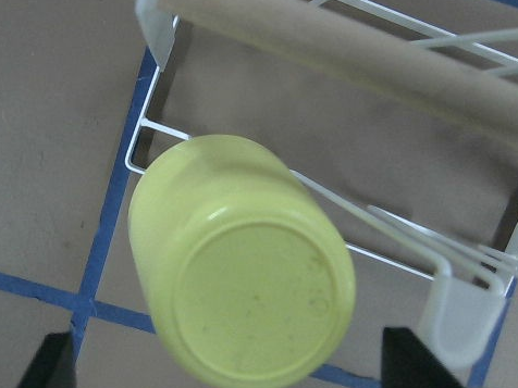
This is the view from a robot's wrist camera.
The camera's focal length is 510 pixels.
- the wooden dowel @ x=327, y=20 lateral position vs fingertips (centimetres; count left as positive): -1.9
